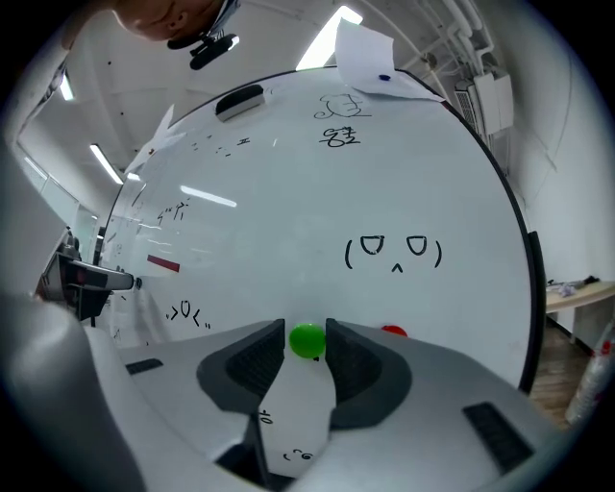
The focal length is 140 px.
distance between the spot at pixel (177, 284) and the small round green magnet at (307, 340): 16.9 cm
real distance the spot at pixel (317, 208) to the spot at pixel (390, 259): 8.0 cm
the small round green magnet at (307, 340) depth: 10.4 cm
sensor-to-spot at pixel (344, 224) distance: 12.6 cm
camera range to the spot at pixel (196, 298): 13.2 cm
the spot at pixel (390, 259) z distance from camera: 11.1 cm
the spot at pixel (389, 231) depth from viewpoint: 11.8 cm
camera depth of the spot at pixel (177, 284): 14.1 cm
